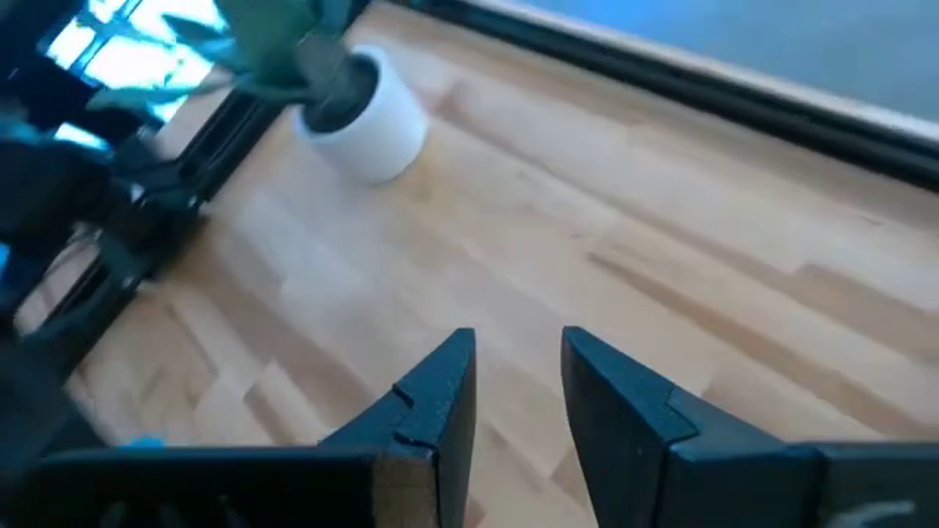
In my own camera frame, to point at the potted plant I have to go up.
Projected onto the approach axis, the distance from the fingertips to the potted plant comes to 24cm.
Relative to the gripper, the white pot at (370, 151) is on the left.
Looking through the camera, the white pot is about 41cm away.
